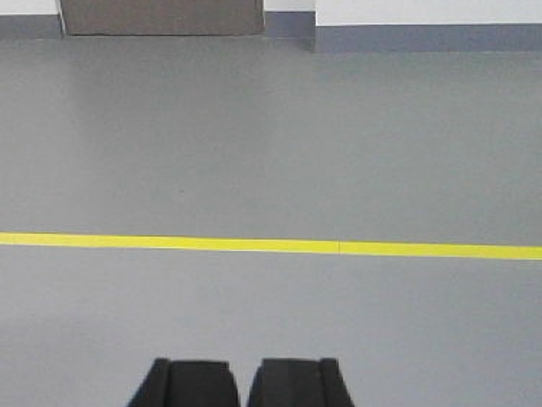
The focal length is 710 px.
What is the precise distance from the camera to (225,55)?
2.937 m

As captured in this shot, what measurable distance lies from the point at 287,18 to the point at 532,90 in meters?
1.099

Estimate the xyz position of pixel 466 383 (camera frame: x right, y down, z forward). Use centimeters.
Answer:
(35.7, 33.0, 131.6)

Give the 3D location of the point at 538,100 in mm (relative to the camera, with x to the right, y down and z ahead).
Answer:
(880, -339, 2411)

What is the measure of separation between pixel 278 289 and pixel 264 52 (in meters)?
1.589

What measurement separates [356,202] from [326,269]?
31.1 centimetres

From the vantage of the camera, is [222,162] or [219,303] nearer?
[219,303]

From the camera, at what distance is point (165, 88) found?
2.660 m

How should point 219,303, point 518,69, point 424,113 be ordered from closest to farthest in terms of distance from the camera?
1. point 219,303
2. point 424,113
3. point 518,69

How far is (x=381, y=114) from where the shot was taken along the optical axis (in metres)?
2.373

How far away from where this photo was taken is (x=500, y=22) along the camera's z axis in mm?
2793

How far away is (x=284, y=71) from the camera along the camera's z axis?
2.752 meters

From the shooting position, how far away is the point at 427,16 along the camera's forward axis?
2.805 meters

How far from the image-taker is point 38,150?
2.244 m

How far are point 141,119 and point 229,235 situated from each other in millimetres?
820

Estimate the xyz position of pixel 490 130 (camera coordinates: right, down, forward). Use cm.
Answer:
(67.2, -22.2, 222.8)

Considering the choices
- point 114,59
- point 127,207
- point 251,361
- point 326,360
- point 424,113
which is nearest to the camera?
point 326,360

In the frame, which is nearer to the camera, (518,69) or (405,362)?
(405,362)

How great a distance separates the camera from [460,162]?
2.057 meters

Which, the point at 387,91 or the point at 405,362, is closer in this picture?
the point at 405,362

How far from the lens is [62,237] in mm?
1796

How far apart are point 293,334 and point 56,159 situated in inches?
43.19

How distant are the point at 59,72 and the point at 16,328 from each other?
1.603 m
